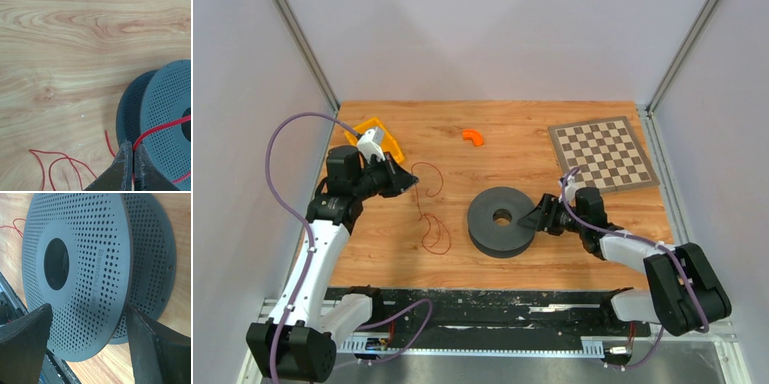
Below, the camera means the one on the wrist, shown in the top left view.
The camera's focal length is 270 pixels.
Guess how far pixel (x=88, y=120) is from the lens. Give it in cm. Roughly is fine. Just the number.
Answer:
38
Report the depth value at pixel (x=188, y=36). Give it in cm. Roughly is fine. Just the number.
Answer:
50
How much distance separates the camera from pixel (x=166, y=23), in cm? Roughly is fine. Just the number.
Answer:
48
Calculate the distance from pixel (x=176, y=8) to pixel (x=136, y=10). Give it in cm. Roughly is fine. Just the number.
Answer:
9
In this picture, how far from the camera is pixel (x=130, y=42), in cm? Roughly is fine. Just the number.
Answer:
44
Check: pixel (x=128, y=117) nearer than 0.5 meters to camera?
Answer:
Yes.
